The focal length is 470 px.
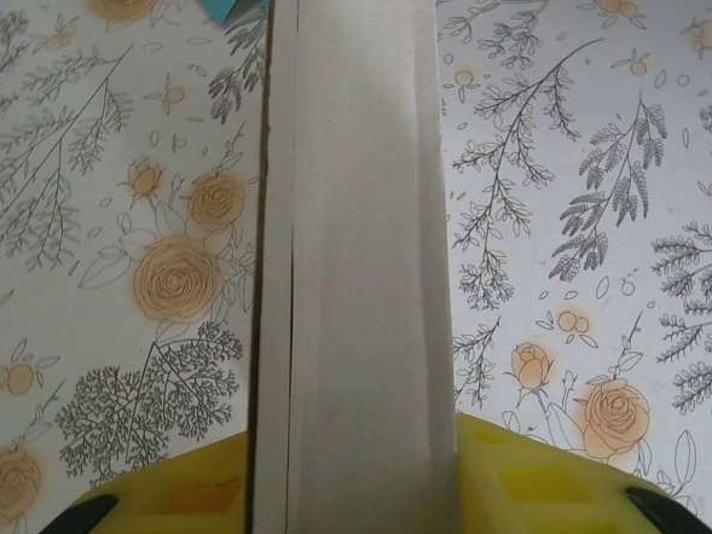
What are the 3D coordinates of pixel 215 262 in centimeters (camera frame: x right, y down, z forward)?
(-6.4, -0.2, 21.7)

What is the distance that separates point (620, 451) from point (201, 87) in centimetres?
25.8

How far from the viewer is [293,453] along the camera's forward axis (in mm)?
68

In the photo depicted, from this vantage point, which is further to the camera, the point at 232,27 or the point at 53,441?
the point at 232,27

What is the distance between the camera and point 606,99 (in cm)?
23.4

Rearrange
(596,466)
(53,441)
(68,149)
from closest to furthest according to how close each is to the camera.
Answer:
(596,466), (53,441), (68,149)

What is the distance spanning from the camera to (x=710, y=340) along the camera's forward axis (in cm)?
20.1

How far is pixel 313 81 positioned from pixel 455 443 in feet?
0.219

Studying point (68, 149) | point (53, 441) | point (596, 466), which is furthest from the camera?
point (68, 149)

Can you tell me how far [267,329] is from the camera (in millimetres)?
72

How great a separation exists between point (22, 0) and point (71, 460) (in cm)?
24.8

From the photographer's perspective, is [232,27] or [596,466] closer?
[596,466]

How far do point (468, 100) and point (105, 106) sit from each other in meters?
0.186

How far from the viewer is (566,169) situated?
22.4cm

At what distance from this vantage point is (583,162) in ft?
0.740

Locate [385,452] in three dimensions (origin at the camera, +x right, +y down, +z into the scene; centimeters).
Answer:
(0.4, 2.8, 7.1)

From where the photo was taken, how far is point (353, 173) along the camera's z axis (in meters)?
0.081

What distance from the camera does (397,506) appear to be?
0.229ft

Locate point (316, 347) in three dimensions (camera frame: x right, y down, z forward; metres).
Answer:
(-0.006, 0.012, 0.073)

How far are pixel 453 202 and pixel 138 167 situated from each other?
155 mm

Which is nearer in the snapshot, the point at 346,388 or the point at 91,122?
the point at 346,388

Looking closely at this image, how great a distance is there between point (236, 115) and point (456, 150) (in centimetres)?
11.2

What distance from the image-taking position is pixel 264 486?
0.067 meters
